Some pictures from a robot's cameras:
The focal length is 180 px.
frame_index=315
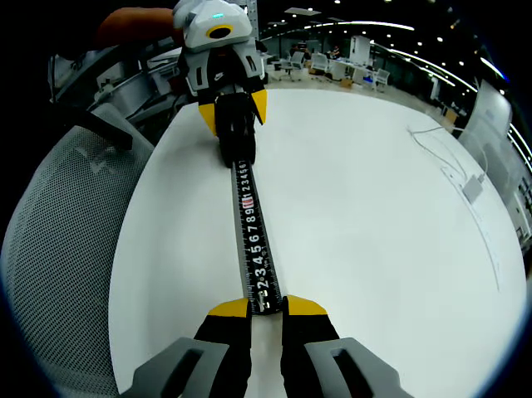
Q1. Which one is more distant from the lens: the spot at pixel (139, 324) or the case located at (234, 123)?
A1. The case located at (234, 123).

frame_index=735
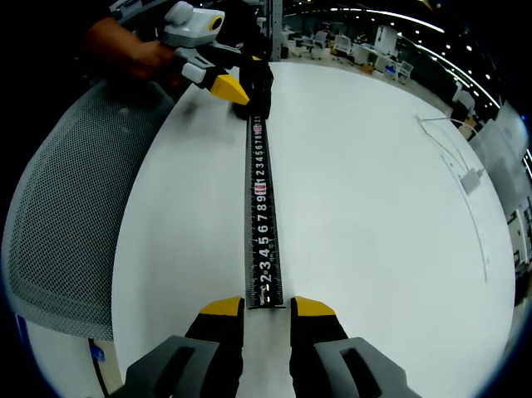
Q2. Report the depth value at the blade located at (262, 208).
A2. 15.1 cm.

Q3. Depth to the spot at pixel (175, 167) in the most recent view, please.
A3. That's 18.8 cm.

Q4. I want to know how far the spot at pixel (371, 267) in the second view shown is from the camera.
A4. Maybe 13.8 cm.

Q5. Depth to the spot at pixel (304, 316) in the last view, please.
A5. About 7.8 cm from the camera.

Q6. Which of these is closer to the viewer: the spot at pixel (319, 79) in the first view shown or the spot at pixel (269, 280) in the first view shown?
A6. It looks like the spot at pixel (269, 280) in the first view shown is nearer.

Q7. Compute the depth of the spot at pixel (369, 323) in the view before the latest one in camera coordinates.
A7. Its depth is about 10.4 cm.

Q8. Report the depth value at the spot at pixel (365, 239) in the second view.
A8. Close to 15.1 cm.

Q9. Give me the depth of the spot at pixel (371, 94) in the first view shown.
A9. About 245.8 cm from the camera.

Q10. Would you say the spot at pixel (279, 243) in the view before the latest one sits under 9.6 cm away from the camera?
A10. no

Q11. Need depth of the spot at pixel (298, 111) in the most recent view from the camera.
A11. Somewhere near 24.7 cm.

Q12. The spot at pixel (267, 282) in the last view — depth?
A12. The depth is 11.4 cm.

